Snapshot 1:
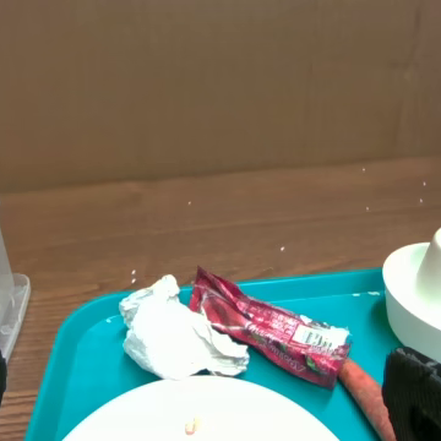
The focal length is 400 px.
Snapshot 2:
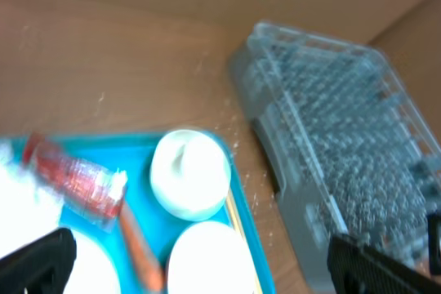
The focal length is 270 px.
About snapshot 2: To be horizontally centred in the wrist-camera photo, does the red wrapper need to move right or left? right
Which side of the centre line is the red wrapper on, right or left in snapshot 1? right
